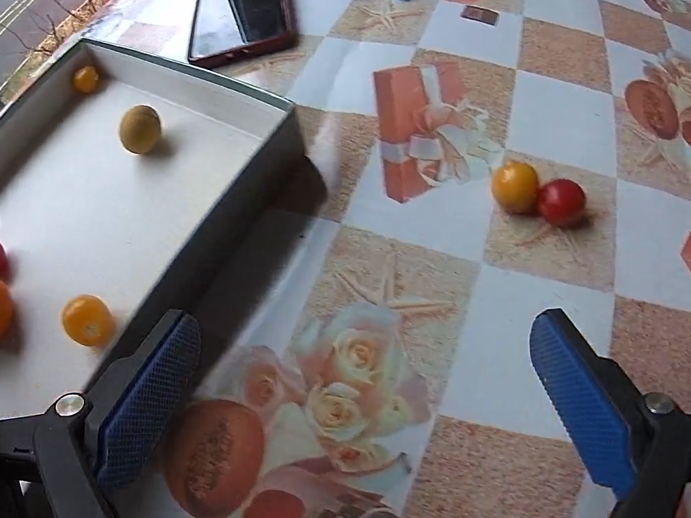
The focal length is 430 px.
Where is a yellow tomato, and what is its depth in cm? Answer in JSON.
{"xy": [514, 184], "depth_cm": 17.4}
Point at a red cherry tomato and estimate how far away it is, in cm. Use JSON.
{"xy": [560, 200], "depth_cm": 16.9}
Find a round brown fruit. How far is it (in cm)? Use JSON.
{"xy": [140, 125], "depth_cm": 20.7}
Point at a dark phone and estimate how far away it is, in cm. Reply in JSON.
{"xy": [244, 10], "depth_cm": 28.6}
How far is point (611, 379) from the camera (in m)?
0.073
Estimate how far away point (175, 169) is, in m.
0.213
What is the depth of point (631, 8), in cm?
28.3
